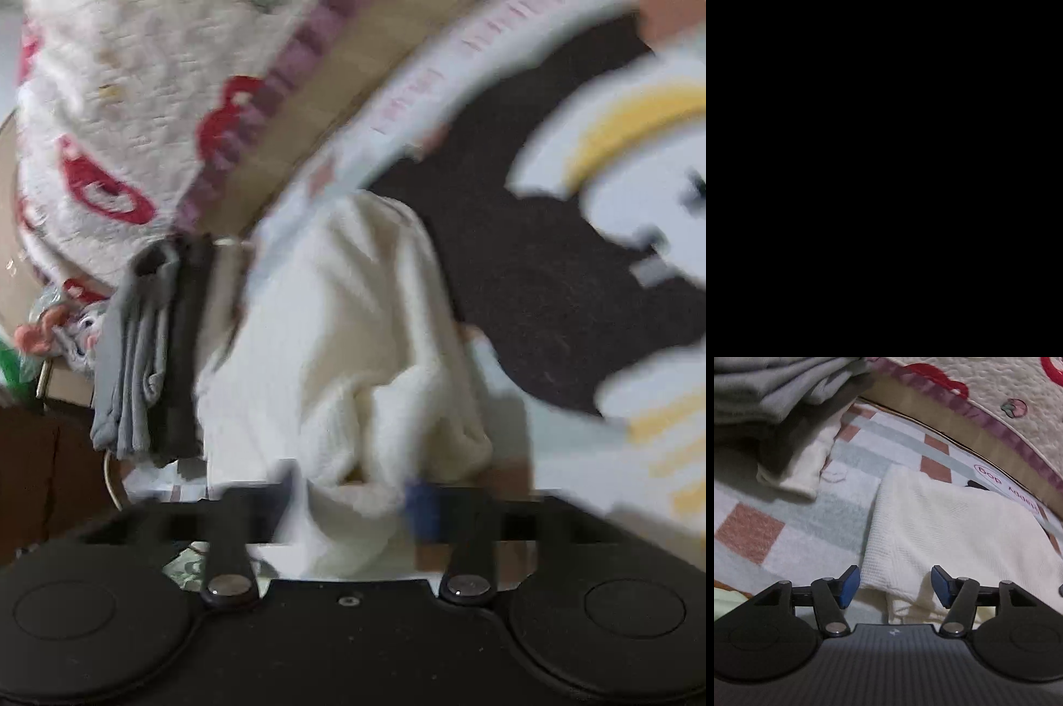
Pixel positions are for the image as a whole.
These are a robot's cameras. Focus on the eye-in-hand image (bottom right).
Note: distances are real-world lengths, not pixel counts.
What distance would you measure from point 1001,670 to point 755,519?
24.0cm

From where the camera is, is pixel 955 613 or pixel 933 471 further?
pixel 933 471

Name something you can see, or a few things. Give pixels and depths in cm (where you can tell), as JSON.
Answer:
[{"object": "checked blanket", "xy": [749, 532], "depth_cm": 17.8}, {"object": "cream knit garment", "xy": [945, 528]}]

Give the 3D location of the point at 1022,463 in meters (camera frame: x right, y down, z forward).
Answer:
(0.418, -0.212, 0.501)

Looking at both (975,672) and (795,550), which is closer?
(975,672)

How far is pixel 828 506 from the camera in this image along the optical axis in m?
0.238

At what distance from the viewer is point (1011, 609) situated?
0.065m

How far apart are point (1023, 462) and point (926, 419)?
0.330 meters

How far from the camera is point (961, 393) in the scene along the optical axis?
41.7 centimetres

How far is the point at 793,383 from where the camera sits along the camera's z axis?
0.137m

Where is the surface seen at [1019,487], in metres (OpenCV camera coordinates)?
(0.436, -0.147, 0.559)

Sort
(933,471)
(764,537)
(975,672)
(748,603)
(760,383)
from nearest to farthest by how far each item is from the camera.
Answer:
1. (975,672)
2. (748,603)
3. (760,383)
4. (764,537)
5. (933,471)

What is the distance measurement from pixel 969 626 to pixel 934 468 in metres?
0.386

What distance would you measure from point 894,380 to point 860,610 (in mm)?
527

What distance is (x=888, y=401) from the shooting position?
47.5cm

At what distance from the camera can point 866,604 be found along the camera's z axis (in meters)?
0.176

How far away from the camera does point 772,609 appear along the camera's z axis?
0.065 metres

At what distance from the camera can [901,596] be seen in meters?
0.154
